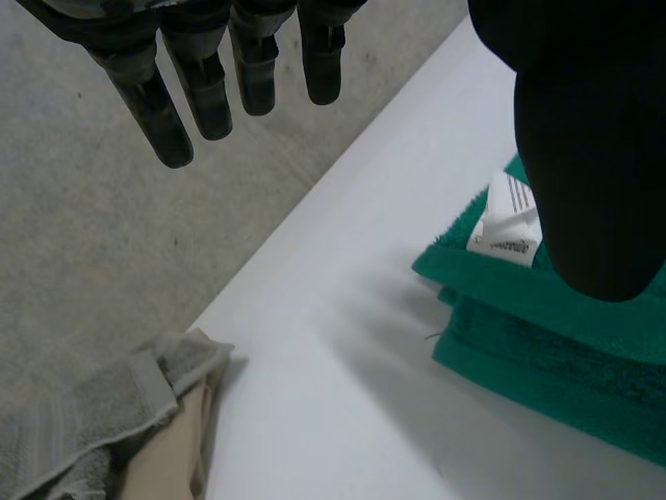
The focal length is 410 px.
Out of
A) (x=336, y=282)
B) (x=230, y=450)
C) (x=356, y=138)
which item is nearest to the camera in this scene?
(x=230, y=450)

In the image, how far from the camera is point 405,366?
0.210 meters

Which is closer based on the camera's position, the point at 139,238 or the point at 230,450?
the point at 230,450

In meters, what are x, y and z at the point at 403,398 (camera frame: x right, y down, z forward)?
(0.033, 0.069, 0.196)

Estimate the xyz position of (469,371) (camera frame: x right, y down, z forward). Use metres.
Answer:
(0.059, 0.051, 0.176)

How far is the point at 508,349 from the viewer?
167 millimetres

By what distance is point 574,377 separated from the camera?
5.55 inches

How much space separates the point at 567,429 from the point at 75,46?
65.6 cm

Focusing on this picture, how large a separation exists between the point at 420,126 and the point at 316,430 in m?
0.347

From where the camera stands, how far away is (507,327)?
17.4 cm

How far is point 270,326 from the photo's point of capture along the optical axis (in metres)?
0.380

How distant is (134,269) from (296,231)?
0.819 ft

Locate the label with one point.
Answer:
(511, 224)

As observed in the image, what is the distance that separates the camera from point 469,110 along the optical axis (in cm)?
37.9

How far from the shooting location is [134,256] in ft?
1.937

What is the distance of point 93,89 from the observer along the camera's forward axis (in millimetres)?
539

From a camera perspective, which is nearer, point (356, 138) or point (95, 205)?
point (95, 205)

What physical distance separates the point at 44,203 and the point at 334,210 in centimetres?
39.4
